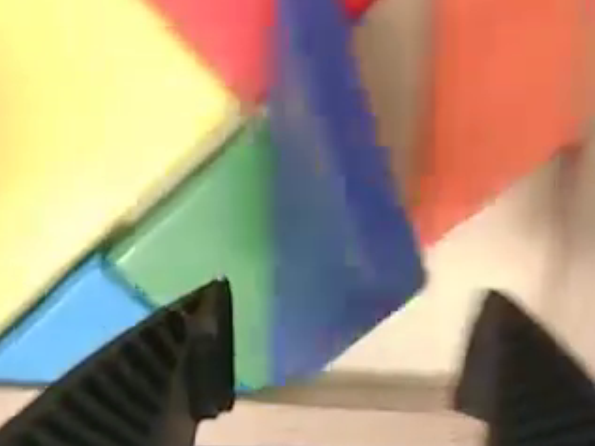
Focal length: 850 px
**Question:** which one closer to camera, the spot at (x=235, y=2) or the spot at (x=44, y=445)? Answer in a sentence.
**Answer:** The closer one is the spot at (x=44, y=445).

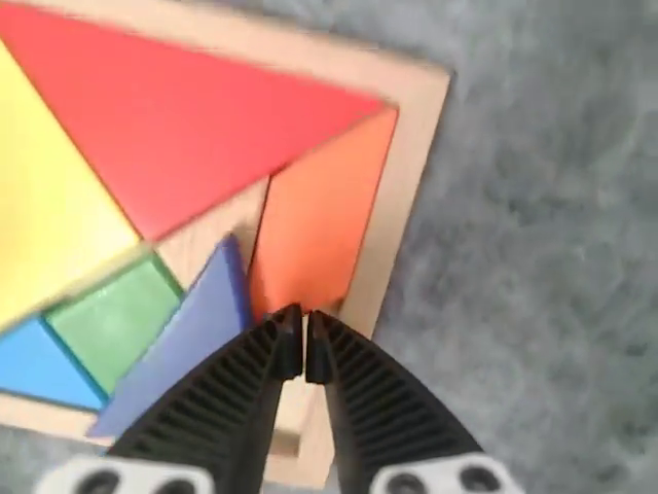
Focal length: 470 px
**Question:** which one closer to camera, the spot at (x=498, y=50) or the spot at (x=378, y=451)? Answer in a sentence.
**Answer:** The closer one is the spot at (x=378, y=451).

